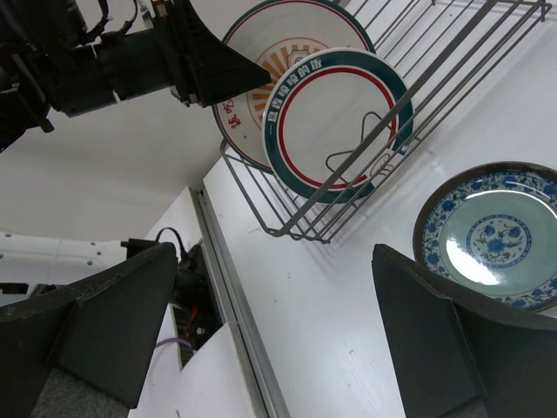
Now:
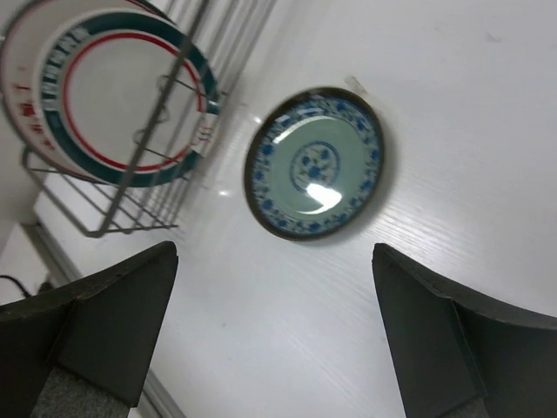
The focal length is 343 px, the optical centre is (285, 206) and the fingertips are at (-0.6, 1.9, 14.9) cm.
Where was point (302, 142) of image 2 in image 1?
[491, 211]
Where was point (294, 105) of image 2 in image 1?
[495, 173]
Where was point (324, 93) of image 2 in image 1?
[541, 172]
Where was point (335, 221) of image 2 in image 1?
[508, 303]
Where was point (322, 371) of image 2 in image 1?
out of view
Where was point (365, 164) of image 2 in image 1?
out of view
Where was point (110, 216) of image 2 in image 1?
[288, 219]
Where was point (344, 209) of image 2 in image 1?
[523, 296]
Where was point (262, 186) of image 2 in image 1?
[432, 239]
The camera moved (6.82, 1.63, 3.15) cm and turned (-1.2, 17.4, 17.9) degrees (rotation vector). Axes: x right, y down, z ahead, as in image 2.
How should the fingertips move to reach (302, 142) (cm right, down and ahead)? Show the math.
Same point in image 1: (491, 211)
Lens distortion: small
Without the rotation = (491, 211) rotated by (1.2, -17.4, -17.9) degrees = (361, 162)
Shift in x = 361 - 302 = 59 px
Pixels from centre = 361 - 285 = 76 px
Depth = (focal length * move right - pixels from centre * move ahead) / shift = (343 * 6.82 - 76 * 3.15) / 59 = (2339.26 - 239.4) / 59 = 2099.86 / 59 = 35.6 cm
Right of the camera = (x - centre x) * depth / focal length = (302 - 285) * 35.6 / 343 = 1.8 cm
Down from the camera = (y - centre y) * depth / focal length = (142 - 206) * 35.6 / 343 = -6.6 cm
From the fingertips = (right, down, depth) - fingertips = (1.8, -6.6, 35.6) - (-0.6, 1.9, 14.9) = (2.4, -8.5, 20.7) cm
Would closing now pinch that exact spot? no
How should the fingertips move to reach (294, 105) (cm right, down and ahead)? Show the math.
Same point in image 1: (495, 173)
Lens distortion: small
Without the rotation = (495, 173) rotated by (1.2, -17.4, -17.9) degrees = (355, 129)
Shift in x = 355 - 294 = 61 px
Pixels from centre = 355 - 285 = 70 px
Depth = (focal length * move right - pixels from centre * move ahead) / shift = (343 * 6.82 - 70 * 3.15) / 61 = (2339.26 - 220.5) / 61 = 2118.76 / 61 = 34.7 cm
Right of the camera = (x - centre x) * depth / focal length = (294 - 285) * 34.7 / 343 = 0.9 cm
Down from the camera = (y - centre y) * depth / focal length = (105 - 206) * 34.7 / 343 = -10.2 cm
From the fingertips = (right, down, depth) - fingertips = (0.9, -10.2, 34.7) - (-0.6, 1.9, 14.9) = (1.5, -12.1, 19.8) cm
Would closing now pinch that exact spot? no
